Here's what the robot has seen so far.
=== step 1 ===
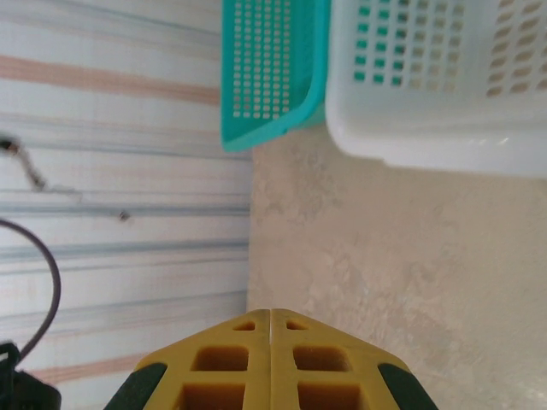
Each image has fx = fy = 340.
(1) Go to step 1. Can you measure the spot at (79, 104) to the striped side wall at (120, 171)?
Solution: Straight line: 12.8 cm.
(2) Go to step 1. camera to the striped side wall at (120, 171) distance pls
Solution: Its depth is about 60.9 cm.
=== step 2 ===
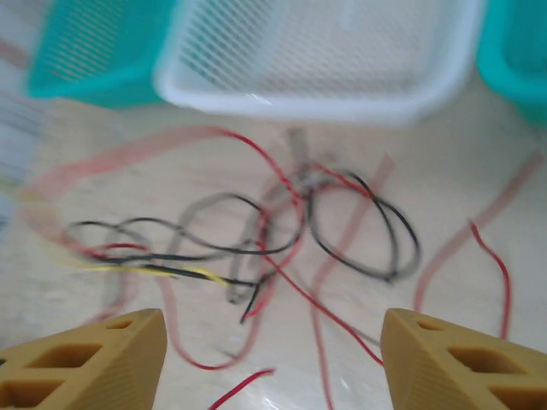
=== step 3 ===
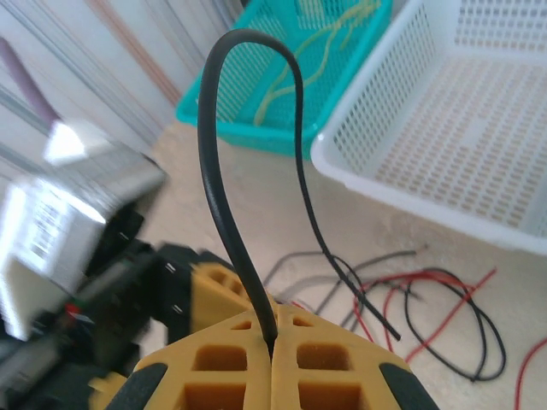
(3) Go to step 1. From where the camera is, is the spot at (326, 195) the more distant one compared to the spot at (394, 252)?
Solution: Yes.
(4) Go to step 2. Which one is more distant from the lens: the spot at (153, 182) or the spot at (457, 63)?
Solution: My answer is the spot at (153, 182).
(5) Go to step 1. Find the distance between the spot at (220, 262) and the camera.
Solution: Close to 70.7 cm.
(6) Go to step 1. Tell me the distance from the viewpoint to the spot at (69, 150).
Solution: I'd estimate 57.2 cm.
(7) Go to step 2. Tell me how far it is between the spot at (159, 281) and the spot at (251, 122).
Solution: Around 21.7 cm.
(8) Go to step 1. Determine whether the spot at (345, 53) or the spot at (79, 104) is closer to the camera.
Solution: The spot at (345, 53) is closer to the camera.
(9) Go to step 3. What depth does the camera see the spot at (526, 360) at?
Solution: Around 31.0 cm.
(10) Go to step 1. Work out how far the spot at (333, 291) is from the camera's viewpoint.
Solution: Depth: 40.5 cm.
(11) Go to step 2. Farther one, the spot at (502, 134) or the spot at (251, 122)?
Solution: I'd go with the spot at (251, 122).
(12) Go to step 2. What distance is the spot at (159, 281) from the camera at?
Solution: Estimated at 39.8 cm.
